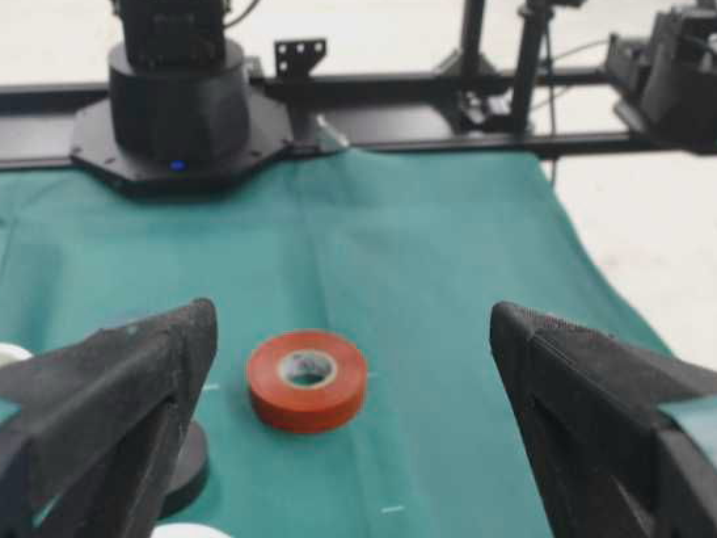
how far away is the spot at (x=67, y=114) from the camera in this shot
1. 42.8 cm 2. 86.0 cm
2
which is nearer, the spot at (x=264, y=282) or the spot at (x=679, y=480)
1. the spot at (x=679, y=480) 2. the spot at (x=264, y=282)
1
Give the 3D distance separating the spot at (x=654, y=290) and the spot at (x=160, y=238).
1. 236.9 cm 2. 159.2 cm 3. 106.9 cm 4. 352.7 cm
2
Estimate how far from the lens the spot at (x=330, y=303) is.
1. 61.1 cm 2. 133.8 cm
1
